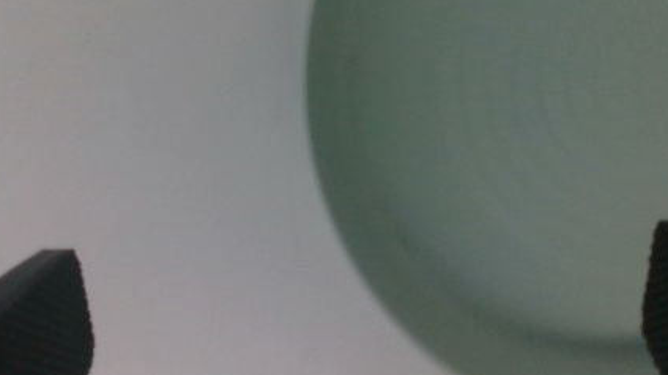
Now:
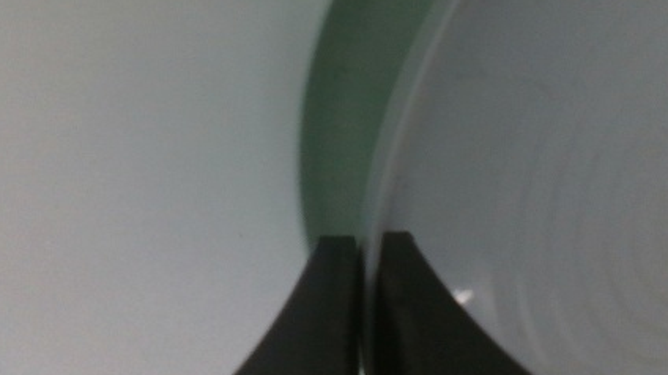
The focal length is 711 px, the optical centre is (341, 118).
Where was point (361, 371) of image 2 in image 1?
on the gripper
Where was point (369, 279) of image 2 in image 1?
on the gripper
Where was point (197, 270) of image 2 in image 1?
out of view
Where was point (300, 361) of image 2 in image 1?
on the gripper
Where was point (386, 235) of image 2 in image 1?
on the gripper
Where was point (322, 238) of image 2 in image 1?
on the gripper
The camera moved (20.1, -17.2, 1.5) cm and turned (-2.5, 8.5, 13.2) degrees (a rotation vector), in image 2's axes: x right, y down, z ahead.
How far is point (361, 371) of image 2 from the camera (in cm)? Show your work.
Same point in image 1: it moves with the camera, so can't triangulate
Estimated depth: about 10.6 cm
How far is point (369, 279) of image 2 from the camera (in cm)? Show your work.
Same point in image 1: it moves with the camera, so can't triangulate
Estimated depth: about 11.3 cm
